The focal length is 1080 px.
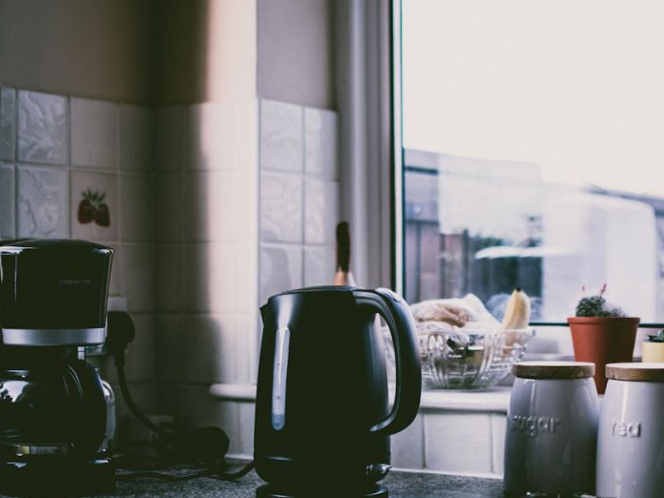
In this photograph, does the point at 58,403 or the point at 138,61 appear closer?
the point at 58,403

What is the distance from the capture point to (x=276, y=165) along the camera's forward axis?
1.91 metres

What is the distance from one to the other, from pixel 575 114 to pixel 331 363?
0.77 meters

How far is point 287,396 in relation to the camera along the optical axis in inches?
54.4

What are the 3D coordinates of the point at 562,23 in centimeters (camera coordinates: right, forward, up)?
(41, 189, 40)

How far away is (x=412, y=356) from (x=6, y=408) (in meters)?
0.60

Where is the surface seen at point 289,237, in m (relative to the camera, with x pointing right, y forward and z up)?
(-0.08, 1.93, 0.02)

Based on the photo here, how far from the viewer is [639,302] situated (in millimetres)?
1810

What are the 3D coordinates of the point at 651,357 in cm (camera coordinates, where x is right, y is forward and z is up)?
(46, 154, -15)

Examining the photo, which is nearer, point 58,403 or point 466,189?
point 58,403

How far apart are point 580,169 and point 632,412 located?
667 mm

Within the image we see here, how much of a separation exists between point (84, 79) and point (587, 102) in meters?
0.87

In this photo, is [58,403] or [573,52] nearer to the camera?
[58,403]

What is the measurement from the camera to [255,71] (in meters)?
1.90

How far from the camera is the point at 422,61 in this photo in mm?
2033

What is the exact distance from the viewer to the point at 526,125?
1930 mm

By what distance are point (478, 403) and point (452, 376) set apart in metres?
0.12

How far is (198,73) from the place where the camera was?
6.48ft

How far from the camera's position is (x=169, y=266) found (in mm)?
1986

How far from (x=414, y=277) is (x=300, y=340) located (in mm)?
663

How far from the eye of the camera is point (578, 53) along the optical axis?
1.88m
